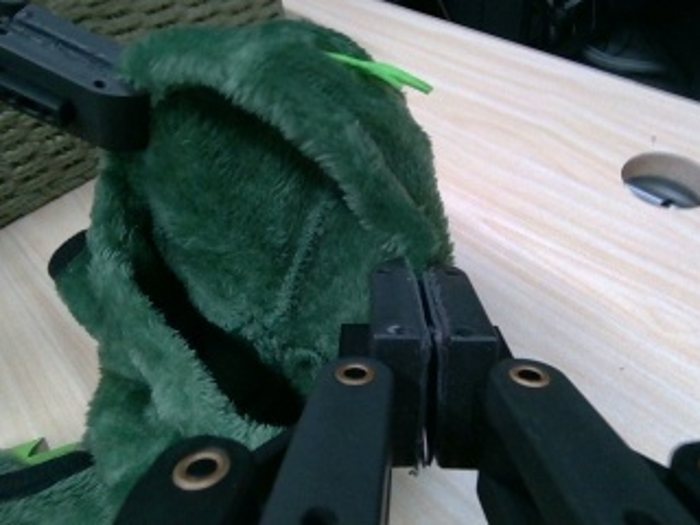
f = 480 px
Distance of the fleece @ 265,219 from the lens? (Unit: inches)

5.6 in

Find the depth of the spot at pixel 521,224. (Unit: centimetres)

26.2 cm

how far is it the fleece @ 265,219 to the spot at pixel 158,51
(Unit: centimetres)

5.4 cm

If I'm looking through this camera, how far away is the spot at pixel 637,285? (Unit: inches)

8.9 in

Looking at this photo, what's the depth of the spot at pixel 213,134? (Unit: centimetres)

13.6 cm

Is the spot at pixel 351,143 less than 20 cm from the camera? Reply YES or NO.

YES

